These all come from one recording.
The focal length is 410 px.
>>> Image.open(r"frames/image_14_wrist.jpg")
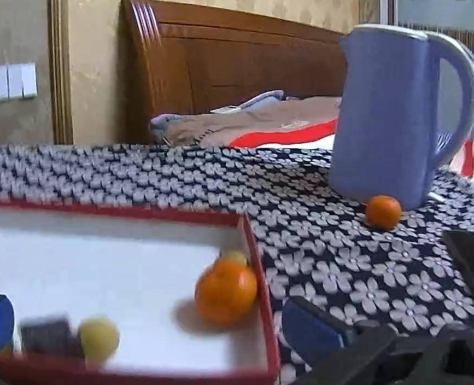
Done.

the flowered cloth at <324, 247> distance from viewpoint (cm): 38.8
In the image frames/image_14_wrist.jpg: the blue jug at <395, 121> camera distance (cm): 49.4
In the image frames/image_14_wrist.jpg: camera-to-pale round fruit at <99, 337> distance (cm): 21.6
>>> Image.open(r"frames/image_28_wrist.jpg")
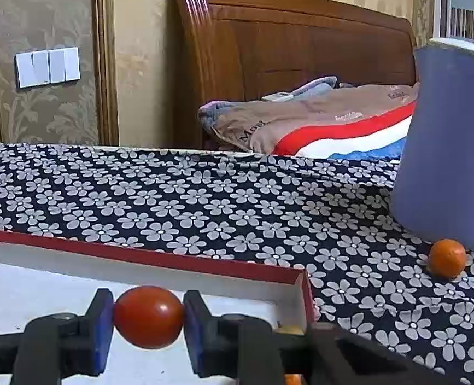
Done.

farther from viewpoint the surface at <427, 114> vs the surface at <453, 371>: surface at <427, 114>
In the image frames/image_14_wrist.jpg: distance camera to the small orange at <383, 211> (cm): 44.4
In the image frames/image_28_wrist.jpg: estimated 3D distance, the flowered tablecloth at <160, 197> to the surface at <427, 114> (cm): 34.6
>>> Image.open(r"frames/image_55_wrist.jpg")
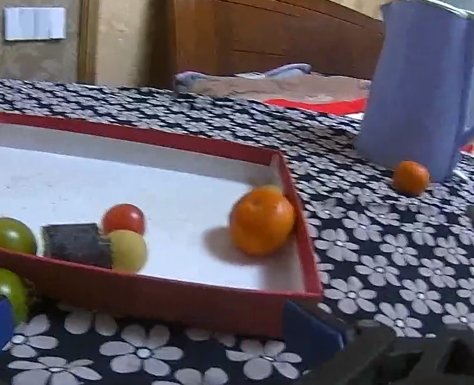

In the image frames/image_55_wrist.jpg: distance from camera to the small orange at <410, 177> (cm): 43.2
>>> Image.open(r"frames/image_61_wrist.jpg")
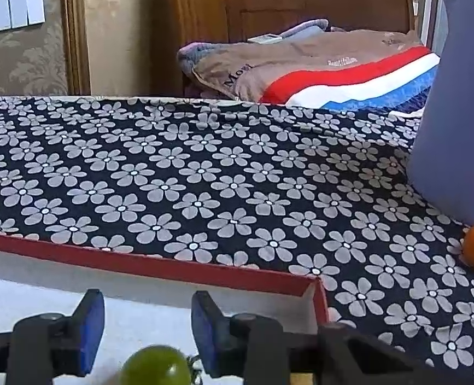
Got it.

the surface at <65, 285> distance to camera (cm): 22.7
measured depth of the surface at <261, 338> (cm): 8.6
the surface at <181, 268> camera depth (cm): 22.1
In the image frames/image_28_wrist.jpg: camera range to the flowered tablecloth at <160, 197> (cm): 49.3
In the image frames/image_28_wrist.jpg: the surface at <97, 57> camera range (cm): 104.4
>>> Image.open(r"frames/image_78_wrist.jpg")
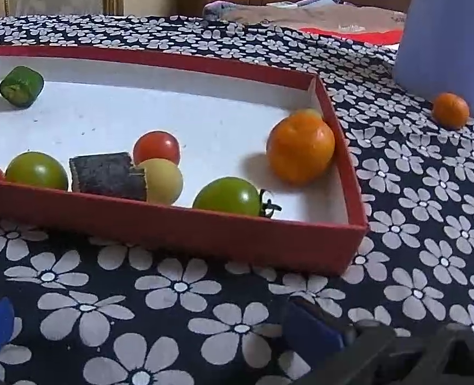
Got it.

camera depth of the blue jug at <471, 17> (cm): 40.6
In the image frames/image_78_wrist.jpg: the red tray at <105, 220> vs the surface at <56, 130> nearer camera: red tray at <105, 220>
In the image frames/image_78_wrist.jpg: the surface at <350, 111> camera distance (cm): 38.1
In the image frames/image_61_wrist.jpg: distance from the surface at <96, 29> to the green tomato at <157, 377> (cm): 105.6
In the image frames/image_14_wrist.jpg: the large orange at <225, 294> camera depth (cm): 26.2
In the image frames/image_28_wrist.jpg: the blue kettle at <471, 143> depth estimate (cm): 41.3
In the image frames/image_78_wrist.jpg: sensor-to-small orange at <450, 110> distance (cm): 39.4
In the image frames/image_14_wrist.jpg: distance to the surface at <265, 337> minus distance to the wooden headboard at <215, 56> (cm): -124.6
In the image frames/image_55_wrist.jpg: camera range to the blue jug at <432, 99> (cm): 47.4
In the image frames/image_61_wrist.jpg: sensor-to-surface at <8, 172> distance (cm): 35.2
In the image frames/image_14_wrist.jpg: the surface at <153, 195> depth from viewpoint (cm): 48.9
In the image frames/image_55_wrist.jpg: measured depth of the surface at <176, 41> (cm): 121.2
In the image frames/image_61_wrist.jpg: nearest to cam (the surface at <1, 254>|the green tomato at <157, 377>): green tomato at <157, 377>
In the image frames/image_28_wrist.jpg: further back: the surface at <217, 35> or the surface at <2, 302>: surface at <217, 35>
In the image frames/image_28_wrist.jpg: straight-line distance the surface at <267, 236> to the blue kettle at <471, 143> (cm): 26.5
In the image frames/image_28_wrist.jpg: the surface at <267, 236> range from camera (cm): 43.7
